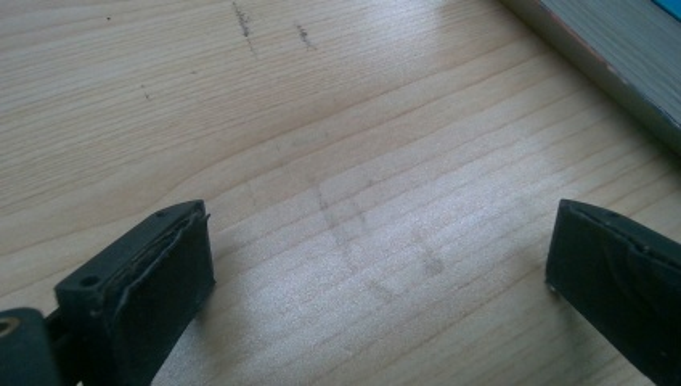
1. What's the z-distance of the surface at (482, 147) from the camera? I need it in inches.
4.6 in
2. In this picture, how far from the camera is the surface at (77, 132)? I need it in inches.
4.8 in
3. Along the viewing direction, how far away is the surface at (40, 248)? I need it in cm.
10.3 cm
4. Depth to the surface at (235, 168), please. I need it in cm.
11.4 cm
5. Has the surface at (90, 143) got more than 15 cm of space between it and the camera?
No
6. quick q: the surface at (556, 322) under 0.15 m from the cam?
Yes
